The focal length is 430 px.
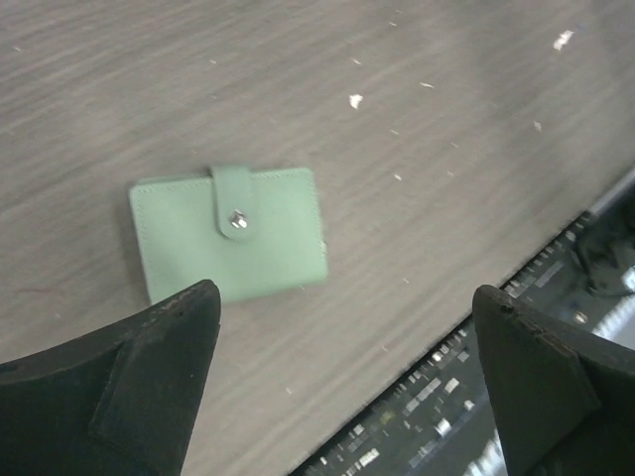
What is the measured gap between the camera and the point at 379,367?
1.028 feet

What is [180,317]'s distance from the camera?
0.385ft

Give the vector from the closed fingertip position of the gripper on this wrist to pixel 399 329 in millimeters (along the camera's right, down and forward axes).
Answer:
(52, 50, 170)

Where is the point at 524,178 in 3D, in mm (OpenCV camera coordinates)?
(183, -53, 364)

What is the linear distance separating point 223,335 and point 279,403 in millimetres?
60

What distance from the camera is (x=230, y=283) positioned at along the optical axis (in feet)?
0.826

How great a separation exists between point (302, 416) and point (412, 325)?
10.4cm

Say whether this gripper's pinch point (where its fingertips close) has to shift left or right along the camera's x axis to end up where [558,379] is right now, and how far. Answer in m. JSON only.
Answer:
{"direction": "right", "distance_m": 0.040}

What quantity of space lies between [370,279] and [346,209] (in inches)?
2.10

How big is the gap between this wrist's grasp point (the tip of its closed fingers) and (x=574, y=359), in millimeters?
82

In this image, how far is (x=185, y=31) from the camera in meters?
0.258

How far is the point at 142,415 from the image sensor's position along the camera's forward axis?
9.7 cm

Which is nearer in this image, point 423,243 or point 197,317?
point 197,317

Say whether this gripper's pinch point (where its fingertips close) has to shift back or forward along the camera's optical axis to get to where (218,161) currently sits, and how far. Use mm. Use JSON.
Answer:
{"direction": "forward", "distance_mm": 118}

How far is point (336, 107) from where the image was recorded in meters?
0.295

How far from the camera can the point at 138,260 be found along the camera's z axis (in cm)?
25.1

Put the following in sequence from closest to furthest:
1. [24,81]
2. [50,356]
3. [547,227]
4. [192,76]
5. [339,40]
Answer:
[50,356]
[24,81]
[192,76]
[339,40]
[547,227]

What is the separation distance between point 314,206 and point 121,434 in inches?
7.60

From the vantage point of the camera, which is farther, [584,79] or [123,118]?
[584,79]

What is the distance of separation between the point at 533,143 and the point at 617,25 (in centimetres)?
17.9

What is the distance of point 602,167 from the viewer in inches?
15.96

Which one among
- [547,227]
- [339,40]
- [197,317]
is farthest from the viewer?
[547,227]

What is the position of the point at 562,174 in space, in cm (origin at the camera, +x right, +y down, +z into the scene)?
(22.9, -6.0, 38.3)

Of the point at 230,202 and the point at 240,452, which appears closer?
the point at 230,202

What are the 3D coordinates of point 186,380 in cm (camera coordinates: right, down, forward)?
(-3.6, 3.9, 12.1)

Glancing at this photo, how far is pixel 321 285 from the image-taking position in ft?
0.966

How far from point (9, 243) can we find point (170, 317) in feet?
0.548
